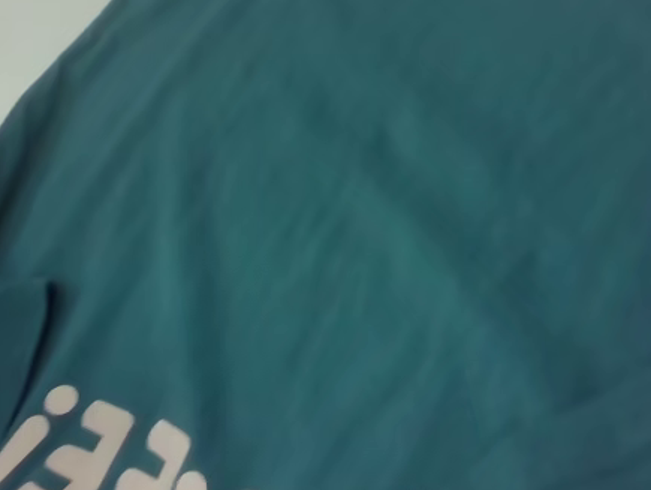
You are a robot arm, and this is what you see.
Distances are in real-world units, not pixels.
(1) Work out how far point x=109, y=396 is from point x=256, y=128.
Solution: Around 14.1 cm.
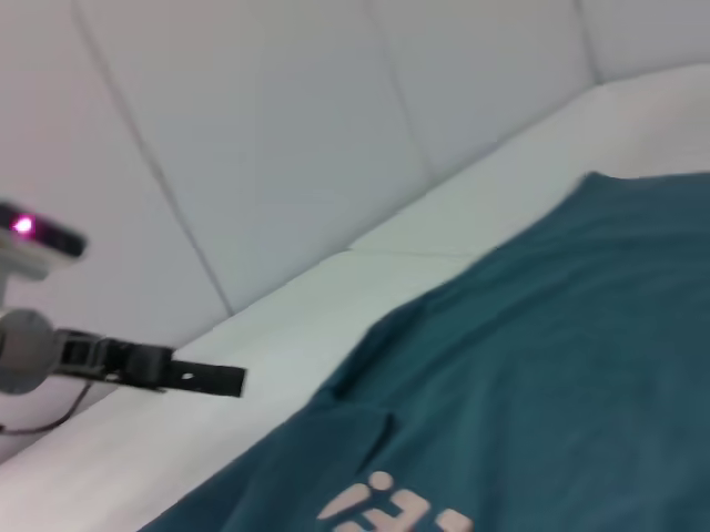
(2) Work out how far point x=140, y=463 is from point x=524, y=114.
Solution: Around 84.9 cm.
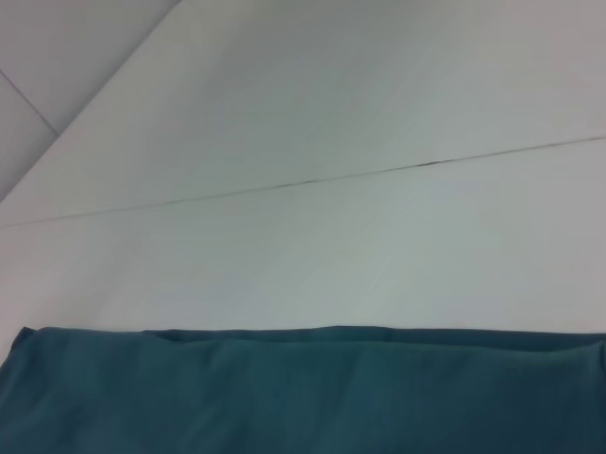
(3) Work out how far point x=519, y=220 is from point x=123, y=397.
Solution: Around 29.5 cm.
